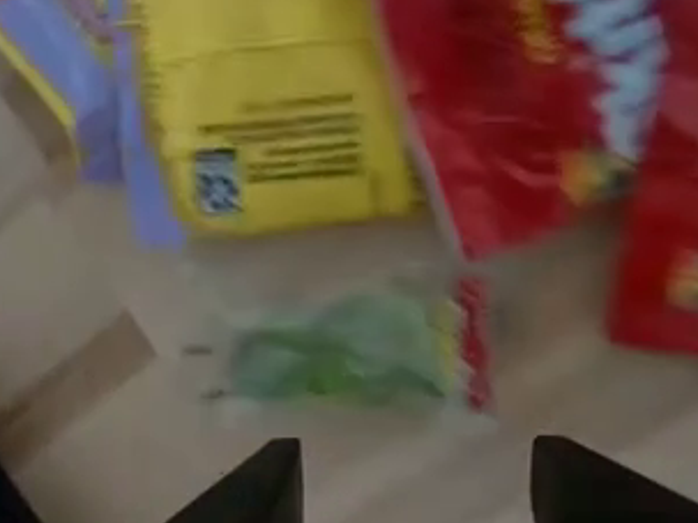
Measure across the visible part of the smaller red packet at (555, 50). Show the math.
Actual span ≈ 4.4 cm
Opposite edges: (405, 94), (659, 21)
Span in the image = √((659 - 405)² + (94 - 21)²) = 264 px
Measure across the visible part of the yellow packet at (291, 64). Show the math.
Actual span ≈ 4.6 cm
Opposite edges: (147, 84), (380, 53)
Span in the image = √((380 - 147)² + (84 - 53)²) = 235 px
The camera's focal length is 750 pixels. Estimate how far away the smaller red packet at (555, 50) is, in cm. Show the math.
Distance = focal length × actual span / span in the image = 750 × 4.4 / 264 = 12.5 cm
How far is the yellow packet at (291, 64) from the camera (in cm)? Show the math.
Distance = focal length × actual span / span in the image = 750 × 4.6 / 235 = 14.7 cm
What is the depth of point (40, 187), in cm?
17.1
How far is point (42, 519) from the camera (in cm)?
18.7
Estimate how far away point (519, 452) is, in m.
0.155
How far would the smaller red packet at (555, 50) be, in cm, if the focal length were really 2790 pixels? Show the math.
Distance = focal length × actual span / span in the image = 2790 × 4.4 / 264 = 46.5 cm
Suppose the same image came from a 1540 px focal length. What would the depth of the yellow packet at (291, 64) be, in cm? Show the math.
Distance = focal length × actual span / span in the image = 1540 × 4.6 / 235 = 30.1 cm
